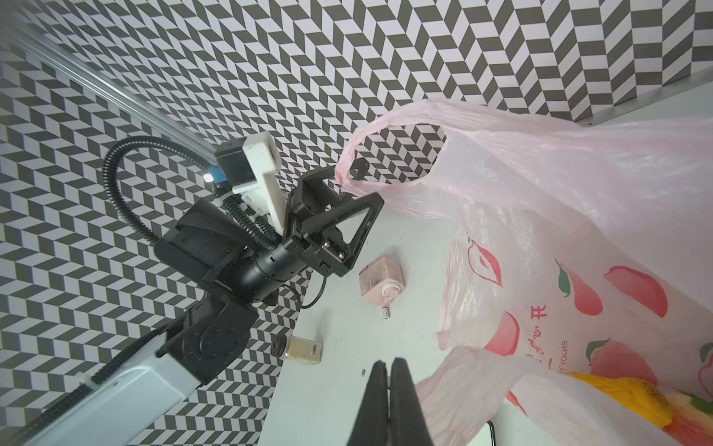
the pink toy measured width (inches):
3.3
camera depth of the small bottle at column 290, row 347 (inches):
20.0
